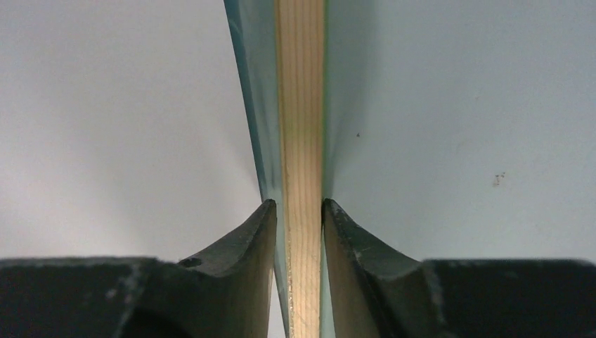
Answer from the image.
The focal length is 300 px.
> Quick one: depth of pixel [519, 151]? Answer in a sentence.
Its depth is about 0.127 metres.
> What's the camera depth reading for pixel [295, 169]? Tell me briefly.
0.126 metres or so.
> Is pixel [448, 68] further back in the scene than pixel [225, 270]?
Yes
